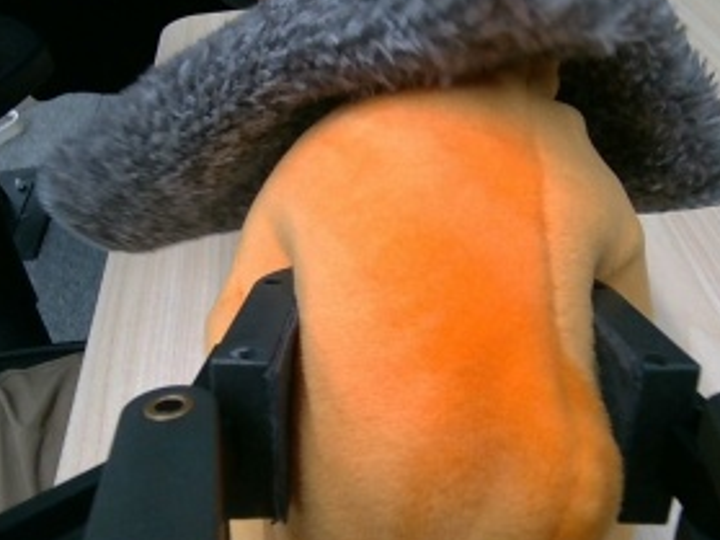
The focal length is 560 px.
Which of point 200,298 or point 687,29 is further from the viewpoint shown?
point 687,29

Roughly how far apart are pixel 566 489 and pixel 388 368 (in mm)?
24

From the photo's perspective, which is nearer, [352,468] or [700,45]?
[352,468]

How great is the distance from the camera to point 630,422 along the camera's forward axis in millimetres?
69

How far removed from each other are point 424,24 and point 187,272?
0.210m

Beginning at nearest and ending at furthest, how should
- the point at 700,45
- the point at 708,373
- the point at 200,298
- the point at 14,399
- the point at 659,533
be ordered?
1. the point at 659,533
2. the point at 708,373
3. the point at 200,298
4. the point at 14,399
5. the point at 700,45

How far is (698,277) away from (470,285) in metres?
0.216

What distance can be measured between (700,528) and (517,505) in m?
0.023

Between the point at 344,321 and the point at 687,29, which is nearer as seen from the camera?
the point at 344,321

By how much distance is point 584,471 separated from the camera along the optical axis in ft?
0.209

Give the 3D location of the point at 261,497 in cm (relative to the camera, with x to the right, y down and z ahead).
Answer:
(-1.2, 2.8, 7.0)

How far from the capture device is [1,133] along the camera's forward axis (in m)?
1.474

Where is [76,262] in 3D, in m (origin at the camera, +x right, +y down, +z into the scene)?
(-0.595, -0.016, 1.185)

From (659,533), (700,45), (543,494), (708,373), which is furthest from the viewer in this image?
(700,45)

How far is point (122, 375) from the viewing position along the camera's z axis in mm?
228

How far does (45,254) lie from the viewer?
3.952 feet

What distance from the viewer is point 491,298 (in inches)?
2.74

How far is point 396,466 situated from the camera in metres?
0.061

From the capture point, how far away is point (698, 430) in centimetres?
6.8

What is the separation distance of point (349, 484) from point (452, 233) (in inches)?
1.29

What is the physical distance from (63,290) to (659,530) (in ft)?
3.883

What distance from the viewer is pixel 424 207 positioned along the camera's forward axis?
73 millimetres

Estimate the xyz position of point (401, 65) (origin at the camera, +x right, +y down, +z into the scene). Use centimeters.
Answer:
(0.6, -2.8, 7.6)
